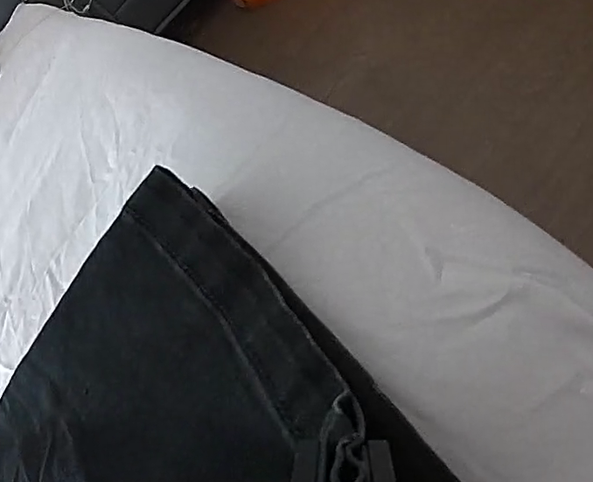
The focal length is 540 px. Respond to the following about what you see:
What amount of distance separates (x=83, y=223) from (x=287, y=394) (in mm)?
220

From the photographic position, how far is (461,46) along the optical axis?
105.4 centimetres

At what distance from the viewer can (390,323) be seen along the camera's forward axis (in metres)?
0.158

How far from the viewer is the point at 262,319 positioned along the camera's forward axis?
15.9 cm

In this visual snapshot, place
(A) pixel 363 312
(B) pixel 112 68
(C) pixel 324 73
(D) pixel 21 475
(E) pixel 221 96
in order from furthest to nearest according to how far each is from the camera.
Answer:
(C) pixel 324 73 > (B) pixel 112 68 > (E) pixel 221 96 > (D) pixel 21 475 > (A) pixel 363 312

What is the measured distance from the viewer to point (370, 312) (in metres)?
0.163

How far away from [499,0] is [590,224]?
0.623 meters

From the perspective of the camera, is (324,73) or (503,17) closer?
(503,17)

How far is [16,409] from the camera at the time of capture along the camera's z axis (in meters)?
0.225

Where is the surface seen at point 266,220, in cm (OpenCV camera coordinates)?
(-1.2, -0.8, 20.7)

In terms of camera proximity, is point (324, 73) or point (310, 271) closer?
point (310, 271)

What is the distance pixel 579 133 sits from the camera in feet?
2.601

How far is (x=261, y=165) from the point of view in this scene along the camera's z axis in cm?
22.7

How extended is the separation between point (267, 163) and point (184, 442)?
0.393 ft

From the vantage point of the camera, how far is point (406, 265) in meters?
0.164

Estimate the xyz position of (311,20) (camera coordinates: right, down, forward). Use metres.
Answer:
(0.035, -0.631, 1.444)

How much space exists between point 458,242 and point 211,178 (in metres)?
0.126

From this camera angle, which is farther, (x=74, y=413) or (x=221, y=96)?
(x=221, y=96)

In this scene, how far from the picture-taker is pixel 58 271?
308 mm

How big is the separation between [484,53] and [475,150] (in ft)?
0.835

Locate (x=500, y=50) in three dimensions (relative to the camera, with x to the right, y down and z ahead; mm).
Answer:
(401, -396, 983)

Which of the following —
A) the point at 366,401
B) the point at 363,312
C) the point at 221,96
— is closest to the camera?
the point at 366,401

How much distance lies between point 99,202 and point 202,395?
0.193 metres
